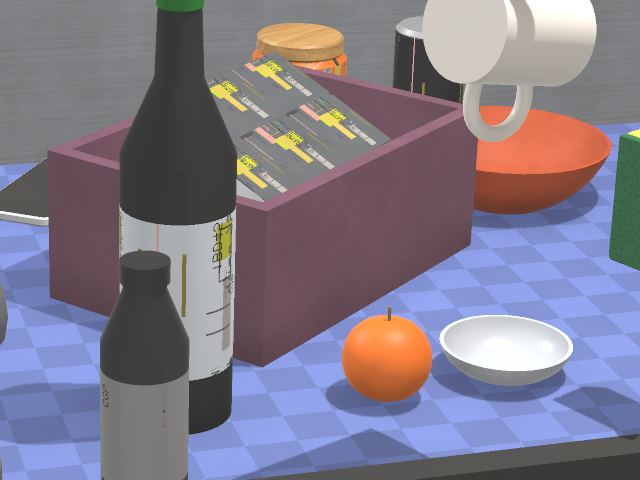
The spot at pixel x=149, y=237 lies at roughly one hundred twenty-six centimetres from the camera.
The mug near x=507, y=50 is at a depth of one hundred fifteen centimetres.
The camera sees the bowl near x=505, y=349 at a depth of one hundred forty-five centimetres.
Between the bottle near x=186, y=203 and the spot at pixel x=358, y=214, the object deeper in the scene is the spot at pixel x=358, y=214.
